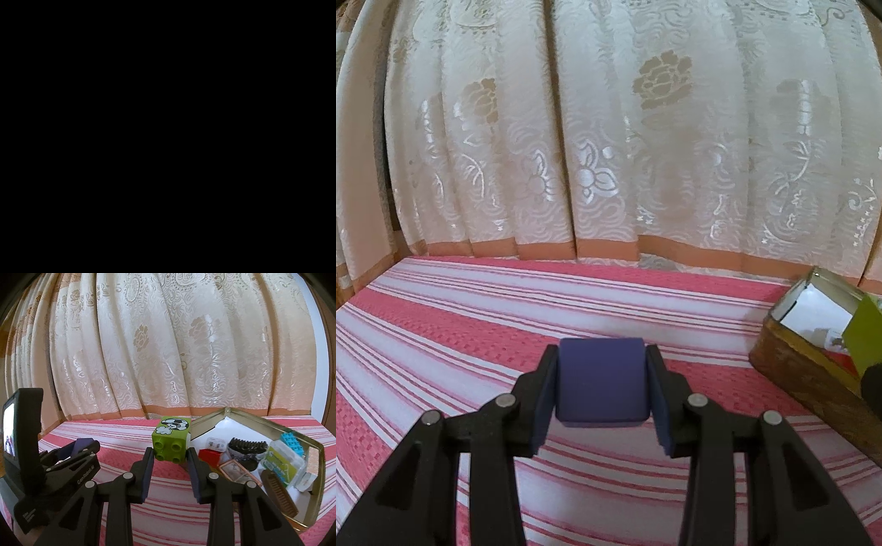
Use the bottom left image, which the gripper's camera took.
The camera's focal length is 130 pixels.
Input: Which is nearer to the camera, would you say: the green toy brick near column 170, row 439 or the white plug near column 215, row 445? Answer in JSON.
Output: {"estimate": "green toy brick"}
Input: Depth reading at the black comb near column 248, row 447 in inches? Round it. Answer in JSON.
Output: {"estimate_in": 7}
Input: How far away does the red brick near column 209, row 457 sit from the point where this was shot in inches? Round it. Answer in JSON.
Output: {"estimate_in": 7}
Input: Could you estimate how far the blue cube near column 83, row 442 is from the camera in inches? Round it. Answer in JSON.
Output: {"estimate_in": 7}
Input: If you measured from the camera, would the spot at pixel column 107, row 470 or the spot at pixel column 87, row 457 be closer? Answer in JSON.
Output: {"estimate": "spot at pixel column 87, row 457"}
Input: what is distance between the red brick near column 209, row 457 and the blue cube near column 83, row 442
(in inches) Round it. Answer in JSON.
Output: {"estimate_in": 8}
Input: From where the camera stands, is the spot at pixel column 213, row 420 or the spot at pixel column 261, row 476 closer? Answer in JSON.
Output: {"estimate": "spot at pixel column 261, row 476"}
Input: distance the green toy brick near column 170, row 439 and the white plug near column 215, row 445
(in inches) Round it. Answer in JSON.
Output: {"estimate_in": 5}
